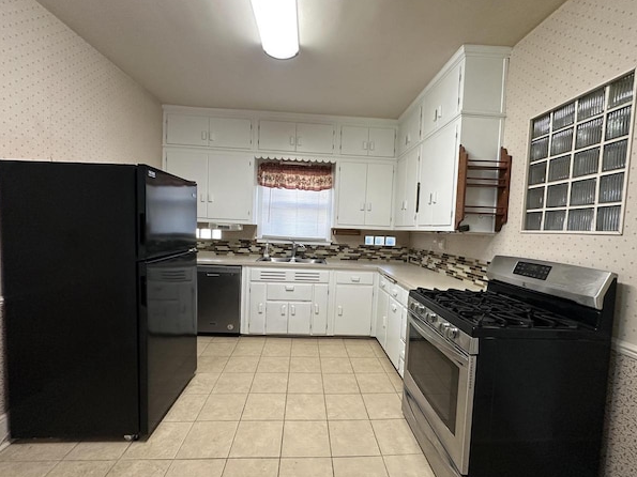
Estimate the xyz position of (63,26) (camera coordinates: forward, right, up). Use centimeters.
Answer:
(208, -173, 145)

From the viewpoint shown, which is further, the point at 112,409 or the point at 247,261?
the point at 247,261

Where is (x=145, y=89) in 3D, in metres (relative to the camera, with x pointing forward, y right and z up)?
(3.09, -1.76, 1.51)

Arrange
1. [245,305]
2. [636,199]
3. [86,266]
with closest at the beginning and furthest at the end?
[636,199]
[86,266]
[245,305]

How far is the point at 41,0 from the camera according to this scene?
186 centimetres

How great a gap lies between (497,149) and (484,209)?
1.47 feet

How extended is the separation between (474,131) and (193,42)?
215cm

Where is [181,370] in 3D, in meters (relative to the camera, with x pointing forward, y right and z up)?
(2.23, -1.02, -0.98)

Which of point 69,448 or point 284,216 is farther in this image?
point 284,216

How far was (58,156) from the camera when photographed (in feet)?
6.79

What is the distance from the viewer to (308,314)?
11.1 feet

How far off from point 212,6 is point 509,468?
2884 millimetres

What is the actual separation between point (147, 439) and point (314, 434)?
999 mm

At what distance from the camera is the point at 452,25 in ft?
6.32

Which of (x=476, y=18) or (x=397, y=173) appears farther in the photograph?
(x=397, y=173)

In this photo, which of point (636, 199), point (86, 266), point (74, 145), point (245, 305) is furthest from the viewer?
point (245, 305)

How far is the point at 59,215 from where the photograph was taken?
5.48ft

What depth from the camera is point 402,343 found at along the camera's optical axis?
2500 millimetres

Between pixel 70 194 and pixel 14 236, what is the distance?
40 cm

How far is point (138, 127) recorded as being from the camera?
9.88 ft

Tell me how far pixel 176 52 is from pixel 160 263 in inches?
66.6

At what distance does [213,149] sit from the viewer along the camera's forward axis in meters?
3.57

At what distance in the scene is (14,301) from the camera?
1.70 meters
